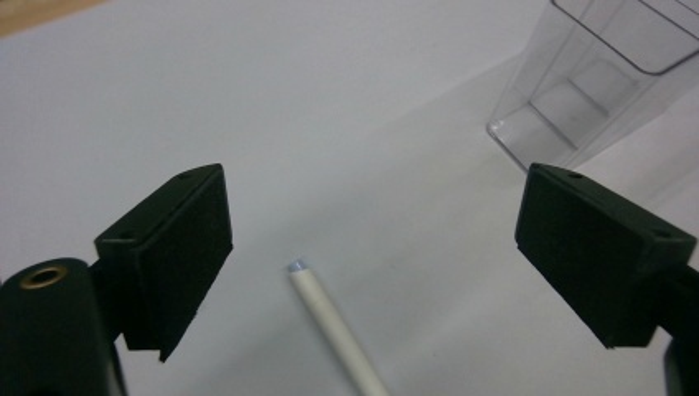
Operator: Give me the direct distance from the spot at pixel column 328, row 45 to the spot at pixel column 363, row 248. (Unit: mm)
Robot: ~184 mm
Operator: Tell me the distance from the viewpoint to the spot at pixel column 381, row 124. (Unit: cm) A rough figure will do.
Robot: ~27 cm
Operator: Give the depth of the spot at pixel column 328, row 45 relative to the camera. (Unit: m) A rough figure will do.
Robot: ~0.31 m
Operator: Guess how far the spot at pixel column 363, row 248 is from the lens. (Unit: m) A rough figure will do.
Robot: ~0.23 m
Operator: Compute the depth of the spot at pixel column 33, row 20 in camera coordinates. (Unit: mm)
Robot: ~344 mm
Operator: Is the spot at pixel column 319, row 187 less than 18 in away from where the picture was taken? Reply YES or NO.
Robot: YES
